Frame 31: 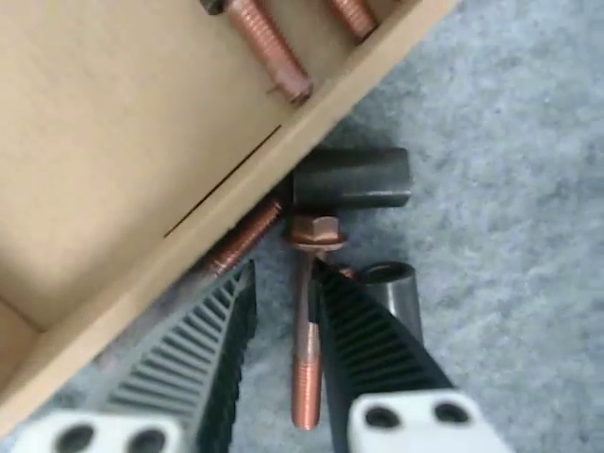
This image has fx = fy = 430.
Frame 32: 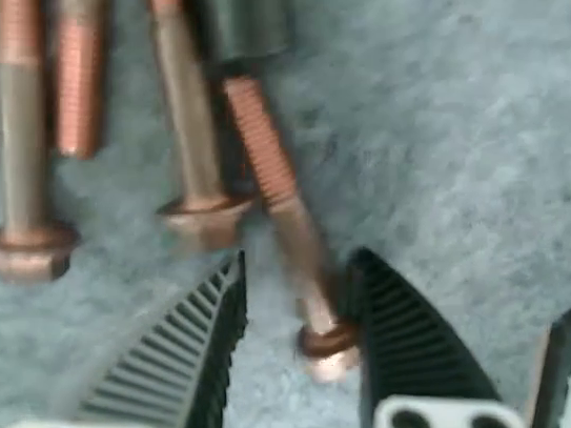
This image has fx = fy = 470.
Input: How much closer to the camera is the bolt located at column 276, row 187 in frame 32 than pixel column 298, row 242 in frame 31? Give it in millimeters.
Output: 21 millimetres
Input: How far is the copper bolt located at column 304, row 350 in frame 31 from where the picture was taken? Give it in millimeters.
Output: approximately 140 millimetres
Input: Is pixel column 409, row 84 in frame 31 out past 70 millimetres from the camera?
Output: yes
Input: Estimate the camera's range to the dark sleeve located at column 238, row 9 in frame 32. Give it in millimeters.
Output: approximately 88 millimetres
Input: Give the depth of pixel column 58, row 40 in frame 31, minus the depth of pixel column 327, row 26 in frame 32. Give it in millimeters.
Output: 26 millimetres
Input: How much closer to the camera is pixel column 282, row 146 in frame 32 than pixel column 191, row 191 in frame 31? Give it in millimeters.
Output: 30 millimetres
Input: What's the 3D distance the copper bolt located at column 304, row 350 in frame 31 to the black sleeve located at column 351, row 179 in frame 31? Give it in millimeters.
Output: approximately 58 millimetres
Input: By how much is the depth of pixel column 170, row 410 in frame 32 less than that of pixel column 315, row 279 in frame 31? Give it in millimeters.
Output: 36 millimetres
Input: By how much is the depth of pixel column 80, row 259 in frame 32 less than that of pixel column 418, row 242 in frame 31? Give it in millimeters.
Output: 24 millimetres
